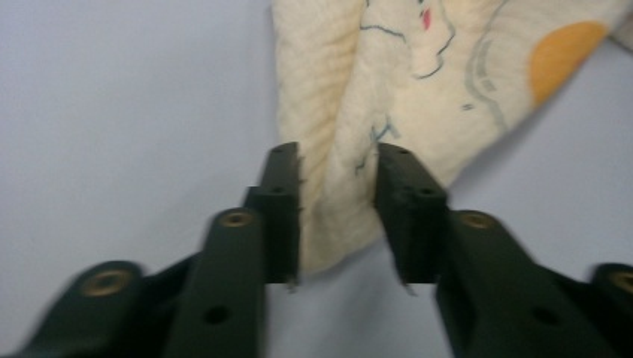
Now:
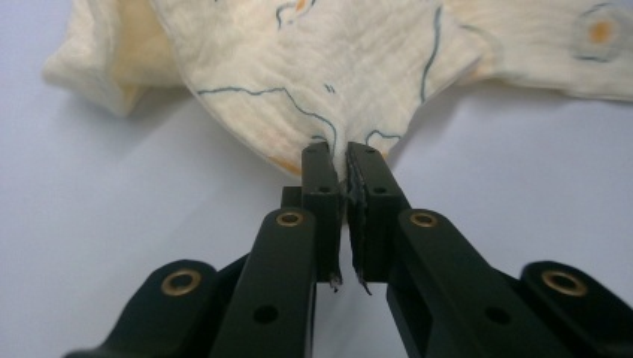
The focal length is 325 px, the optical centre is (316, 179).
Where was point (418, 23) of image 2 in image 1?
out of view
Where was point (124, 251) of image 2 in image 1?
[183, 72]
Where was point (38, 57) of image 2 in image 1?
out of view
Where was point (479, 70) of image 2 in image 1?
out of view
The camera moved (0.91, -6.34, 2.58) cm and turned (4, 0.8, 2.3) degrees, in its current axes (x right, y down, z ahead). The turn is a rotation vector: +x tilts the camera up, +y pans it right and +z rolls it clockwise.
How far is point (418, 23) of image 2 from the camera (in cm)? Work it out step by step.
Same point in image 1: out of view, so can't triangulate
Depth ≈ 15.7 cm
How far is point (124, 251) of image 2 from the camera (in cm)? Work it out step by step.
Same point in image 1: (183, 72)
Lens distortion: small
Without the rotation = (183, 72) rotated by (-4, -0.8, -2.3) degrees = (177, 101)
Shift in y = 101 - 251 = -150 px
Pixels from centre = 101 - 179 = -78 px
Depth = (focal length * move down - pixels from centre * move ahead) / shift = (325 * (-6.34) - (-78) * 2.58) / (-150) = (-2060.5 - (-201.24)) / (-150) = -1859.26 / (-150) = 12.4 cm
